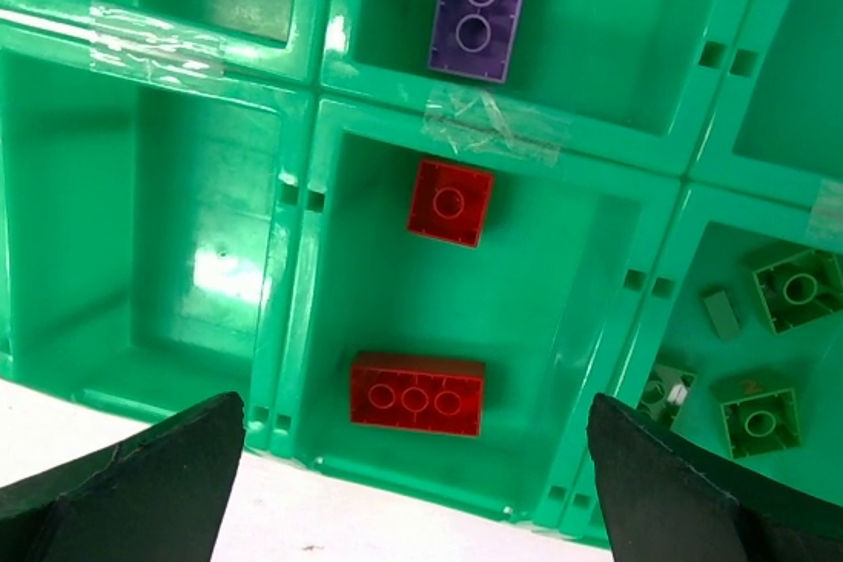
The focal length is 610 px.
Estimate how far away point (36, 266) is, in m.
0.244
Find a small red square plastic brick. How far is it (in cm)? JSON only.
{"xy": [450, 197], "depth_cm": 25.6}
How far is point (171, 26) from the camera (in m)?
0.192
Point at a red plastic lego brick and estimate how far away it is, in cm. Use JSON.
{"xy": [416, 393], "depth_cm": 29.1}
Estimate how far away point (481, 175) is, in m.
0.251
